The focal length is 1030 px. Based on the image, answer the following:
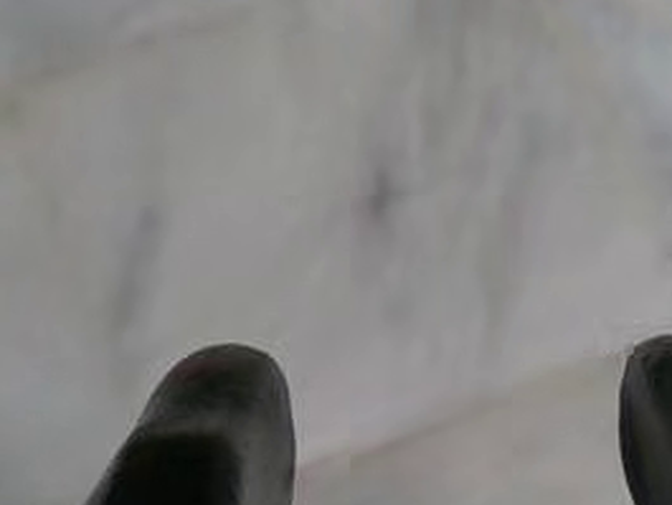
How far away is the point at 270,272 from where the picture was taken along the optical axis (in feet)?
2.253

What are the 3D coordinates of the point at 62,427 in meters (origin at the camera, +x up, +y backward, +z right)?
(-0.116, -0.670, -0.181)

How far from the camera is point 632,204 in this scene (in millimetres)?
681

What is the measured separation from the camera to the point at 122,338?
68.2cm

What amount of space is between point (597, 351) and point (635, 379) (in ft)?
1.895

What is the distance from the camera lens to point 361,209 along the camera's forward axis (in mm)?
692

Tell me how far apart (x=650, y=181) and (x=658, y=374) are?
2.030 ft

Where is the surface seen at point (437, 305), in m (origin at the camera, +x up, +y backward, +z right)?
(-0.036, -0.675, 0.067)

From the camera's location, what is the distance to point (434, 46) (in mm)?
714

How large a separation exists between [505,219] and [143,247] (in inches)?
9.66

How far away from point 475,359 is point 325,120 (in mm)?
193

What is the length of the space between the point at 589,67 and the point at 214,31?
0.862 ft

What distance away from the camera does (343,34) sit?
0.720 meters

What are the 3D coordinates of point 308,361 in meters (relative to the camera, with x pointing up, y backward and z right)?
(-0.072, -0.672, -0.019)

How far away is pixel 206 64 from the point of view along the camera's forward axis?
0.723 m

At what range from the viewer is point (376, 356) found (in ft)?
2.198

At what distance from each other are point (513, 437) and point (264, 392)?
1.926 feet

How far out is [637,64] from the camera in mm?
702
